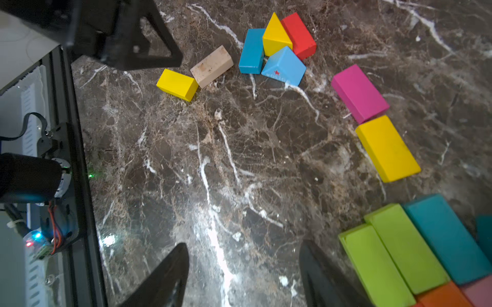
Are my fingertips within 200mm of the orange brick @ (444,296)?
a. No
b. Yes
=> b. Yes
The long yellow brick @ (387,148) — left of the gripper or not?
a. Yes
b. No
=> b. No
How far are the fingers' ends from the teal brick @ (447,237)?
a. 830mm
b. 82mm
c. 384mm
d. 178mm
=> d. 178mm
Looking through the gripper camera, what's the vertical distance between the gripper's aim line and the long yellow brick @ (387,148)?
=> Up: 14mm.
